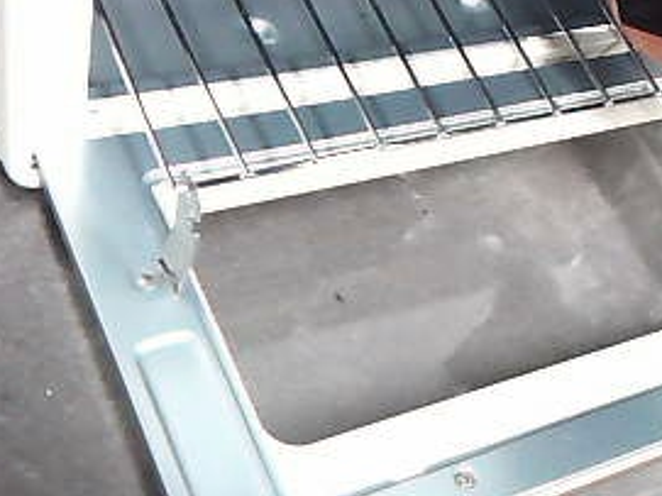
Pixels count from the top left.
Q1. If you stretched a string from the surface at x=59, y=260 straight to the surface at x=64, y=123, how long would it be (cm)? No need to be exact.
A1. 6

Q2. distance from camera to the surface at x=658, y=387 (cm)? No need to be exact.
A2. 37

Q3. How much further away from here is the surface at x=399, y=157 than the surface at x=64, y=123 (cm)? No need to be exact.
A3. 6

Q4. Give an estimate of the distance between the surface at x=399, y=157 and the surface at x=475, y=299. Give it in cm. No need to be exact.
A4. 6

Q5. Would you say the surface at x=309, y=311 sits under 52 centimetres away from the camera?
A5. yes

Q6. how far away is the surface at x=59, y=260 from the camera in this shot
Give it in cm. No need to be exact.
A6. 39

